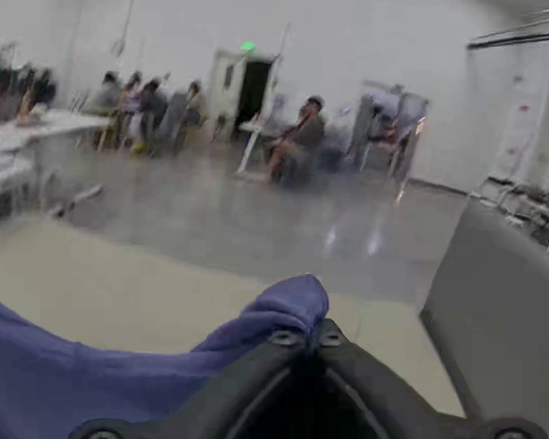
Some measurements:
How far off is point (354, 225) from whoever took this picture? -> ~11.4ft.
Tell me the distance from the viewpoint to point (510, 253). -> ~2.2ft.
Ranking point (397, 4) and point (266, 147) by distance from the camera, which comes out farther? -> Point (397, 4).
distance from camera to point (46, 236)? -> ~3.6ft.
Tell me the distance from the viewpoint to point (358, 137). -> ~21.4ft.
